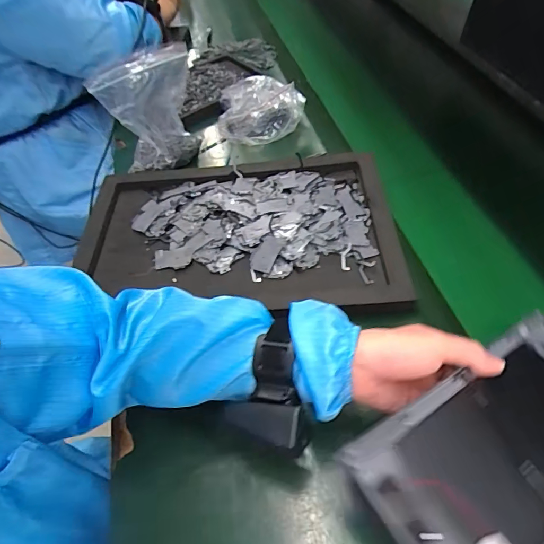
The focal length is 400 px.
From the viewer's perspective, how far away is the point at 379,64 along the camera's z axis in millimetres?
1222

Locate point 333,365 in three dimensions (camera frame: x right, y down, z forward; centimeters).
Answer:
(4.5, 6.9, 29.3)

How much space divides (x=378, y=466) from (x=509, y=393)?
13.6 cm

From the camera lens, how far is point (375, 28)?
3.647 feet

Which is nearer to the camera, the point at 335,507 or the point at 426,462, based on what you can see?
the point at 426,462

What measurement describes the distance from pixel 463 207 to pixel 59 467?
653mm

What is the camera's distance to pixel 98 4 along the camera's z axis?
661 mm

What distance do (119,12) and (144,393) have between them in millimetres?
645

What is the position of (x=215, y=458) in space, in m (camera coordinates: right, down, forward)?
(-0.053, 0.175, 0.372)

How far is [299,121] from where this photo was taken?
0.694 m

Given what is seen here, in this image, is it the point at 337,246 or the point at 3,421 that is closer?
the point at 3,421

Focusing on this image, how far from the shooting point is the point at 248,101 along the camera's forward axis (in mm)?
647

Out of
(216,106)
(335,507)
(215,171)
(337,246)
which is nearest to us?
(335,507)

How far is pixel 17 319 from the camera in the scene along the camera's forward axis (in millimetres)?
283

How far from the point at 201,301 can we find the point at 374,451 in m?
0.173

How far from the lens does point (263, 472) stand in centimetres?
36.2

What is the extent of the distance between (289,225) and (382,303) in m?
0.157

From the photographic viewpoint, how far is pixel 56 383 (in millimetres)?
305

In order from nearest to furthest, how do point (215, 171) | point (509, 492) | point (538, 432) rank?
point (509, 492) < point (538, 432) < point (215, 171)

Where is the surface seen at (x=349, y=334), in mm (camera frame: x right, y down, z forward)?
(60, 48, 308)

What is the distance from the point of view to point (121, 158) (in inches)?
28.25

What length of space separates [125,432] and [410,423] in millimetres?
279

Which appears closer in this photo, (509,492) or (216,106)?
(509,492)
